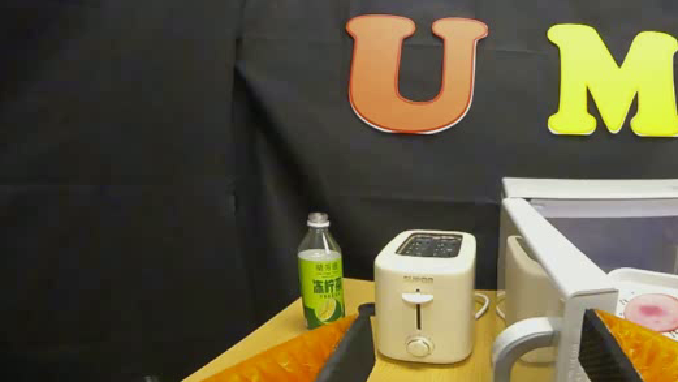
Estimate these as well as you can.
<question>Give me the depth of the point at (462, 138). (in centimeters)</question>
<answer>Its depth is about 81.1 centimeters.</answer>
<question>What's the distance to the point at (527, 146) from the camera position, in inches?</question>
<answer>Estimated at 31.1 inches.</answer>
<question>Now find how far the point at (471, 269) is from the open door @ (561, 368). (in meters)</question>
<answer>They're about 0.281 meters apart.</answer>
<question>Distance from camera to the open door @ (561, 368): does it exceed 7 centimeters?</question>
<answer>Yes.</answer>
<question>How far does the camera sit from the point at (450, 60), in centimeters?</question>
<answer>Roughly 80.6 centimeters.</answer>
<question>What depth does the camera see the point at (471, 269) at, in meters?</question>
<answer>Around 0.456 meters.</answer>
